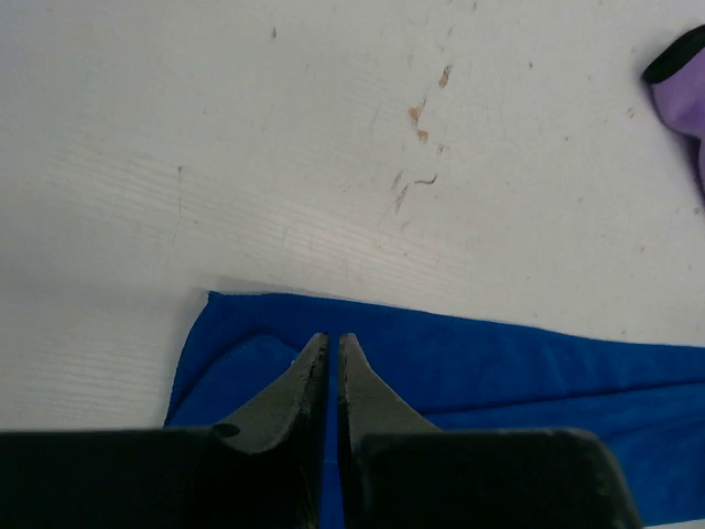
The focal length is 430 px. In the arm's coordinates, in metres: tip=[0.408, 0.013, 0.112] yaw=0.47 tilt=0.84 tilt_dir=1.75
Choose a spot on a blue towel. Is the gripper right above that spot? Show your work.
Blue towel: at (468, 374)
Going straight down, the gripper lands at: (289, 304)
Offset right in the image ~ 0.118 m
Offset up in the image ~ -0.050 m
Image right, in the arm's axes = (cos(yaw), sin(yaw)) = (cos(0.47), sin(0.47)) = (0.892, 0.453)
Image up, in the arm's axes = (-sin(yaw), cos(yaw)) = (-0.453, 0.892)
Move = offset right * image right + offset up * image up = 0.118 * (0.892, 0.453) + (-0.050) * (-0.453, 0.892) = (0.128, 0.009) m
Target = tip + move = (0.408, 0.013) + (0.128, 0.009) = (0.536, 0.022) m
Distance to move = sqrt(0.128**2 + 0.009**2) = 0.128 m
Lined up (within 0.02 m)? 0.128 >= 0.02, so no
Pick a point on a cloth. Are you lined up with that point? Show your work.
Cloth: at (674, 77)
Going straight down, the gripper lands at: (289, 304)
Offset right in the image ~ 0.275 m
Offset up in the image ~ 0.157 m
Image right, in the arm's axes = (cos(yaw), sin(yaw)) = (cos(0.47), sin(0.47)) = (0.892, 0.453)
Image up, in the arm's axes = (-sin(yaw), cos(yaw)) = (-0.453, 0.892)
Move = offset right * image right + offset up * image up = 0.275 * (0.892, 0.453) + 0.157 * (-0.453, 0.892) = (0.174, 0.265) m
Target = tip + move = (0.408, 0.013) + (0.174, 0.265) = (0.582, 0.278) m
Distance to move = sqrt(0.174**2 + 0.265**2) = 0.317 m
Lined up (within 0.02 m)? 0.317 >= 0.02, so no
